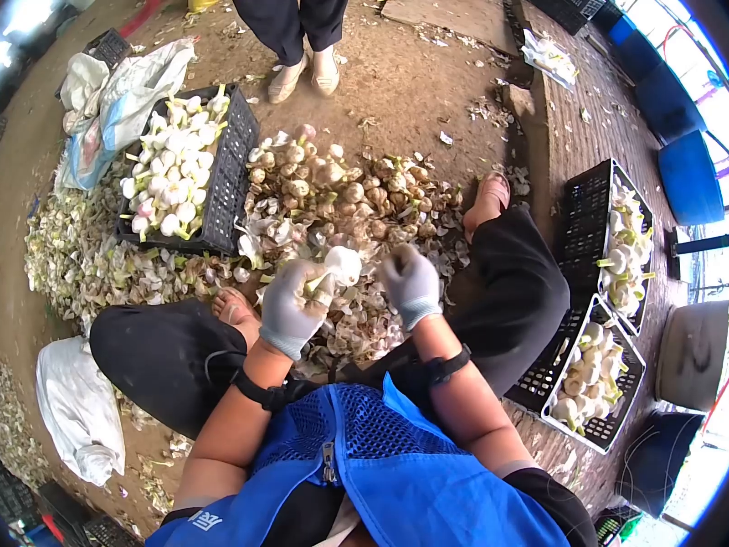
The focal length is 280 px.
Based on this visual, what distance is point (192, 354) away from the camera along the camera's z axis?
354 millimetres

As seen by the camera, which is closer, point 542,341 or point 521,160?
point 542,341

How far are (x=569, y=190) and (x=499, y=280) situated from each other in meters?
0.59

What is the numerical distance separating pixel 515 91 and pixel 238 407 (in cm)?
130.7

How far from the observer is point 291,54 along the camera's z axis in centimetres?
62.3

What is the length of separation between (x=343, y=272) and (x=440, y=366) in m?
0.18

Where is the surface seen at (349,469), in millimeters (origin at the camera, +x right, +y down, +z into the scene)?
(-10, 162, 189)

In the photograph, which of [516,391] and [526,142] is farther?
[526,142]

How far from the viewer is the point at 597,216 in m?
0.56

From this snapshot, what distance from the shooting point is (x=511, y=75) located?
0.94 metres

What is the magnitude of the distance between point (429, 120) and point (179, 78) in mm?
963

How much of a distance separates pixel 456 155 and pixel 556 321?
65.4cm

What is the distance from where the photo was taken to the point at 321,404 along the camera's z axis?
0.964 feet

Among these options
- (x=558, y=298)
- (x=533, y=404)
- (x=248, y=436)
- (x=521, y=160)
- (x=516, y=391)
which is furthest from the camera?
(x=521, y=160)

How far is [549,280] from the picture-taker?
37.5cm

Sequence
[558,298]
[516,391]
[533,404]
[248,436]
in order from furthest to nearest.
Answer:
[516,391], [533,404], [558,298], [248,436]

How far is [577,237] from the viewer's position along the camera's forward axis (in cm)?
61.9

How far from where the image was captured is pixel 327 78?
75.7 centimetres

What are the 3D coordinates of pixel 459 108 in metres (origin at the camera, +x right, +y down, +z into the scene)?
(0.352, -0.596, 0.849)

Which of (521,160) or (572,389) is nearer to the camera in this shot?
(572,389)

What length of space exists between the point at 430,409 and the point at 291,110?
90.8 centimetres

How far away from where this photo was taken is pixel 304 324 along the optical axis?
329 millimetres

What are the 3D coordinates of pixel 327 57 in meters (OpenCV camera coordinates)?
(-0.111, -0.725, 0.728)
